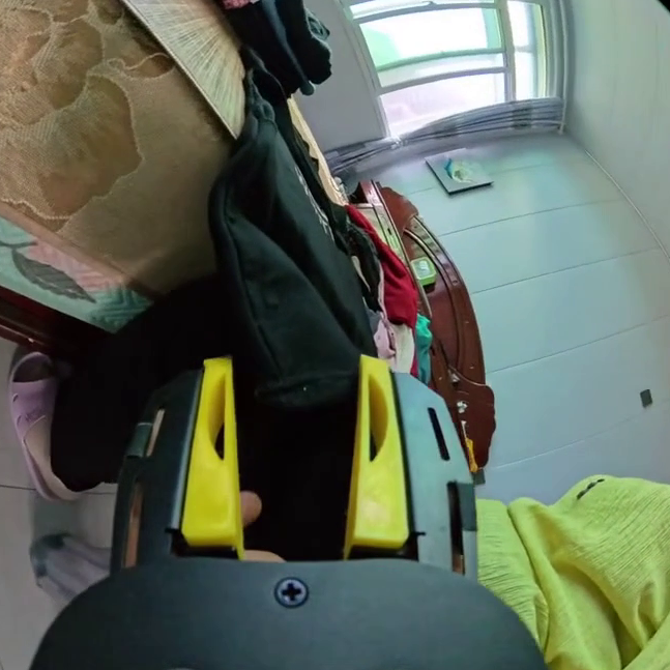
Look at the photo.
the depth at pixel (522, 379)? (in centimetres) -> It's about 203.9 centimetres away.
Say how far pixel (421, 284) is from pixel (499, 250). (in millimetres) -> 906 millimetres or so.
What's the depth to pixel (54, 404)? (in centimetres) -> 42.3 centimetres from the camera.
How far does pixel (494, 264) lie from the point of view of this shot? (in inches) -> About 97.3 inches from the camera.
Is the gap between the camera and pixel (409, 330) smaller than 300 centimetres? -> yep
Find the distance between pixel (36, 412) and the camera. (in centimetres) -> 38.6 centimetres.
